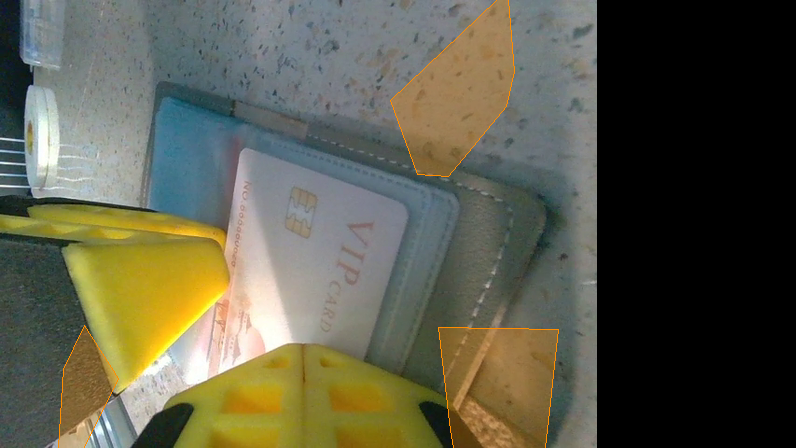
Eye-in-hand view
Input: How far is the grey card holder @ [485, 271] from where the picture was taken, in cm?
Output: 6.9 cm.
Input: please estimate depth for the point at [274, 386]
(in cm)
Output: 7.0 cm.
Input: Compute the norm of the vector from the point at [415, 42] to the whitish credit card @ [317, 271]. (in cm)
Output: 5.6 cm.
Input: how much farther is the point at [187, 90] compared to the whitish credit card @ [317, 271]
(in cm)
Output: 6.6 cm.
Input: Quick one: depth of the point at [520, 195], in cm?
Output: 6.5 cm.
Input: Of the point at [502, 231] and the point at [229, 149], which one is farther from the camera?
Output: The point at [229, 149].
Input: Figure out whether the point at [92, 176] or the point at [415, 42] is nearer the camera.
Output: The point at [415, 42].
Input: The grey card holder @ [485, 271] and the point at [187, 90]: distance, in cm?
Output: 13.9 cm.
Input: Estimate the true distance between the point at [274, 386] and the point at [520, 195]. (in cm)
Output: 5.8 cm.
